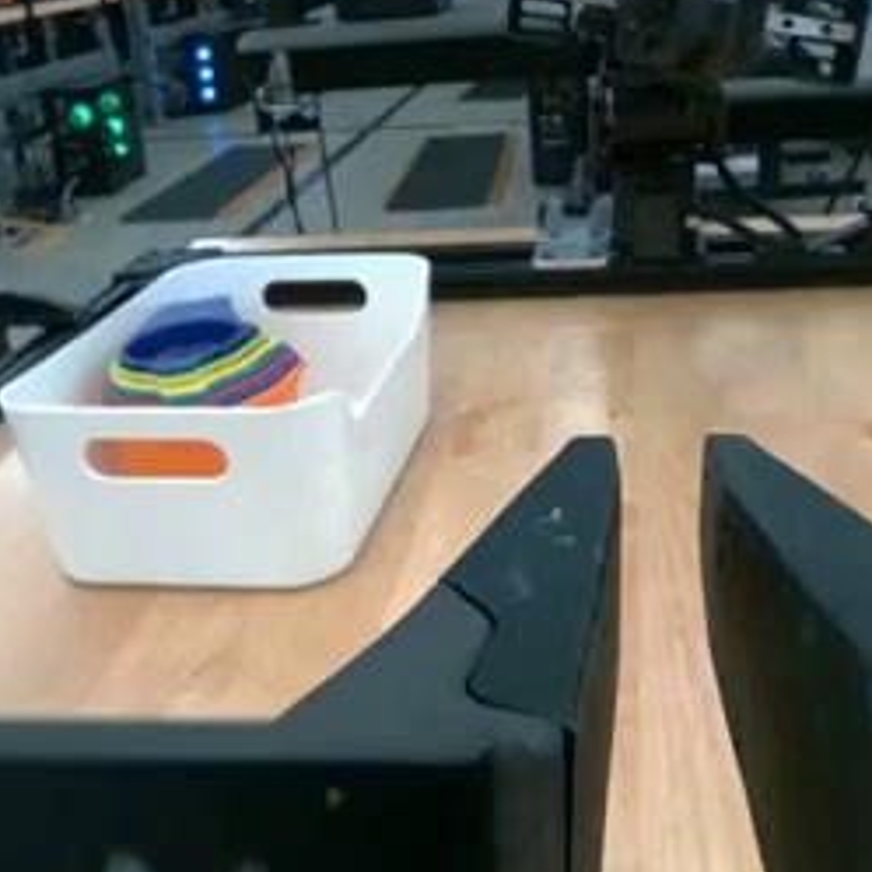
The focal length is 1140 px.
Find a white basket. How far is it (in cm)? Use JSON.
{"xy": [257, 527], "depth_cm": 42.8}
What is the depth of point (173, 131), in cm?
579.0
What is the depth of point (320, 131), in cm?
125.4
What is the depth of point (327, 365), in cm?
60.0
